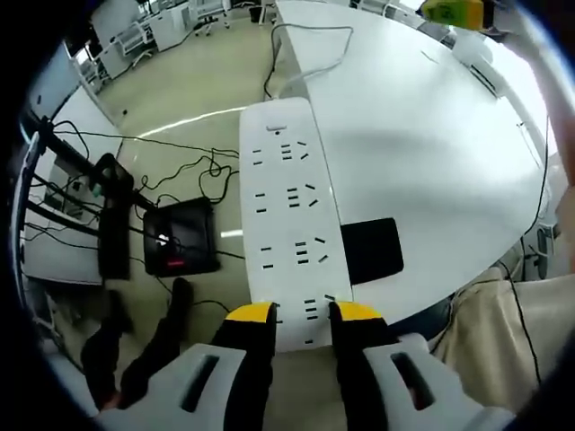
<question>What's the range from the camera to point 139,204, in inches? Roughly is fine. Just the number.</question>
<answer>21</answer>
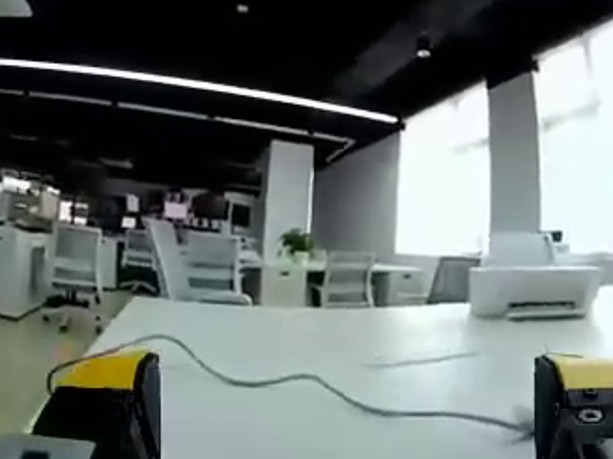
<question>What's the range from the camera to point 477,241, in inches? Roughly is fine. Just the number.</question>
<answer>139</answer>
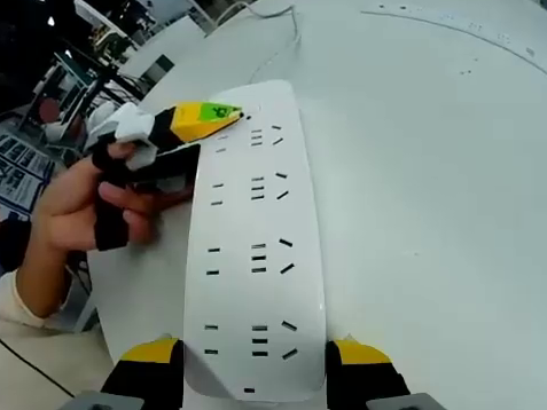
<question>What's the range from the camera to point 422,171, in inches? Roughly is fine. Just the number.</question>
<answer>5</answer>
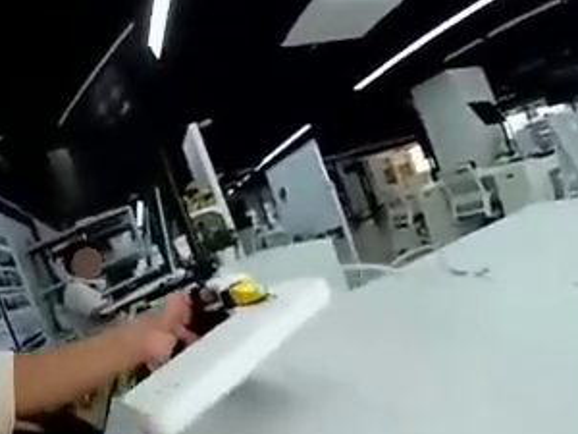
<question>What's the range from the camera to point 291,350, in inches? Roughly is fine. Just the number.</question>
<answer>22</answer>
